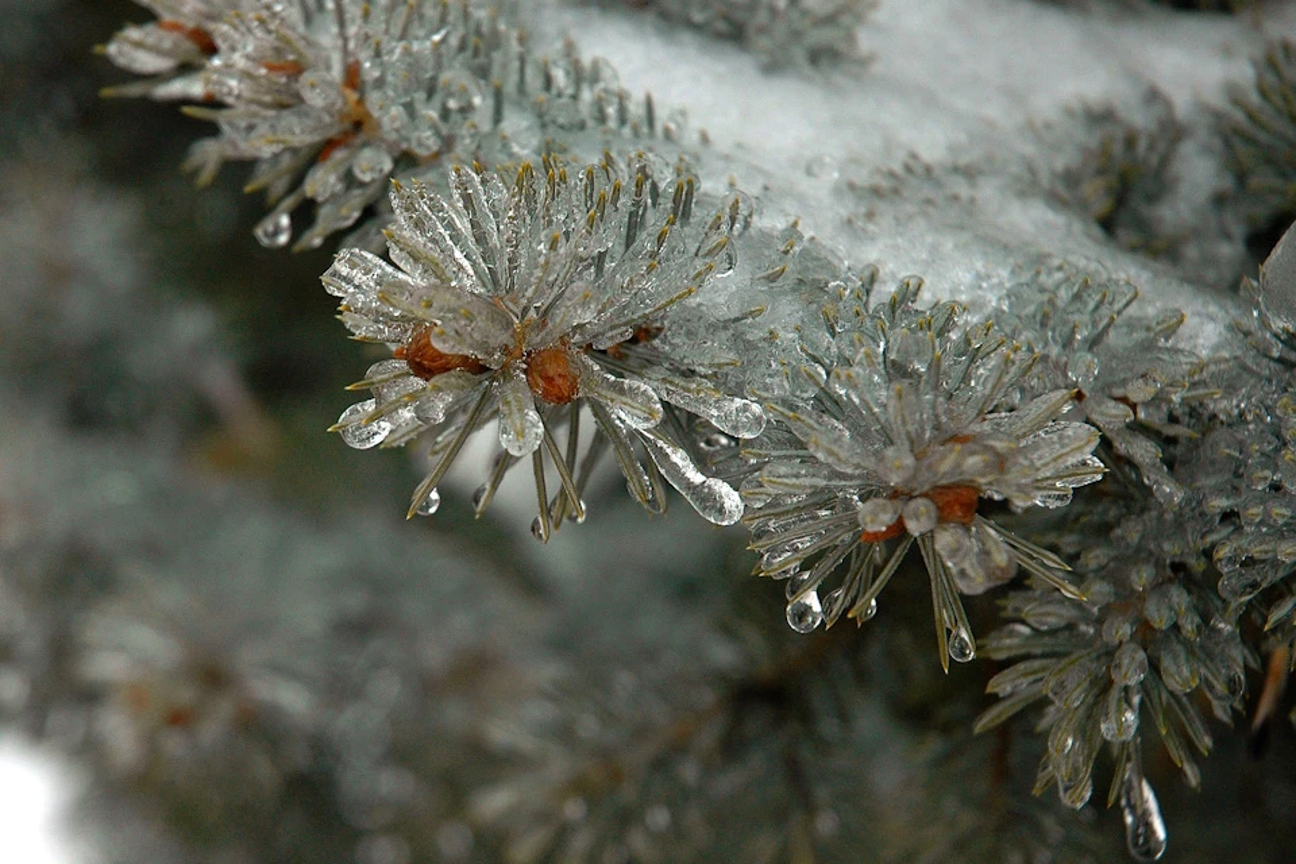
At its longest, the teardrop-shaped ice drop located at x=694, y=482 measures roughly 1.4 centimeters.
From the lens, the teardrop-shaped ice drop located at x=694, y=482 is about 15.5 centimeters away.
